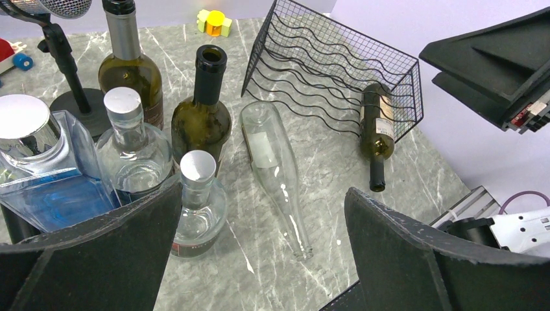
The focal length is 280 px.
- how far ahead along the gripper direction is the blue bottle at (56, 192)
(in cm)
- approximately 2.5 centimeters
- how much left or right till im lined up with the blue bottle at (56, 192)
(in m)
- left: 0.152 meters
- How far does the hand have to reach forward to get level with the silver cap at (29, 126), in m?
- approximately 0.037 meters
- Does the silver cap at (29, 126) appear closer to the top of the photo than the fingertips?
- yes
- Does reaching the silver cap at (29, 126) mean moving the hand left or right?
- left
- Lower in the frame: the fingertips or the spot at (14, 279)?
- the spot at (14, 279)
